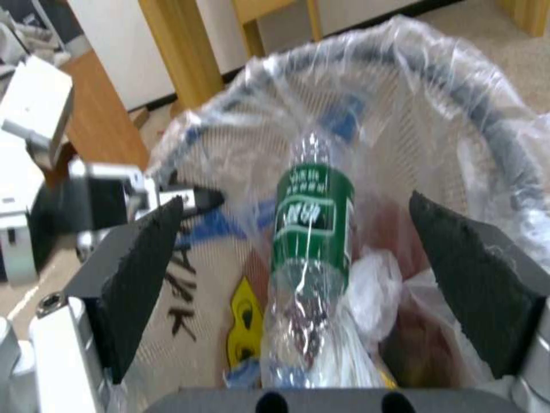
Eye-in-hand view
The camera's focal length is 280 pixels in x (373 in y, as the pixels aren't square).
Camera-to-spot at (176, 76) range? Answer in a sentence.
I'd estimate 131.1 centimeters.
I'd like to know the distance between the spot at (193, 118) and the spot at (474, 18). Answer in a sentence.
The distance is about 132.7 centimeters.
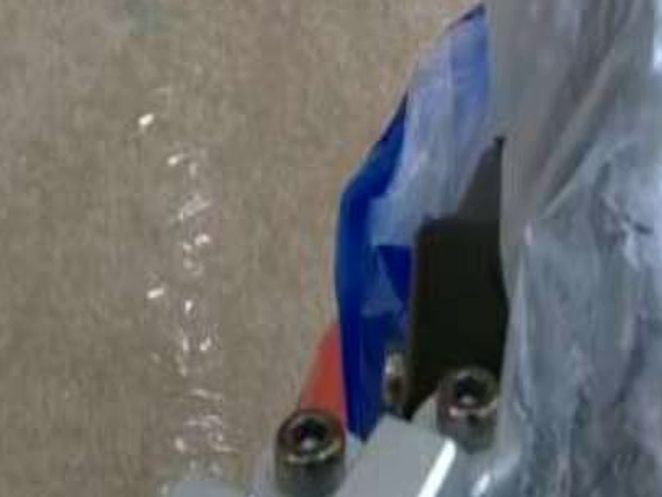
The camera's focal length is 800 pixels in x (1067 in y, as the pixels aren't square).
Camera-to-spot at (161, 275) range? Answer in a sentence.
I'd estimate 49.1 centimeters.
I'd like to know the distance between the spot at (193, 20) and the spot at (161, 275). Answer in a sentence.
The distance is about 14.7 centimeters.
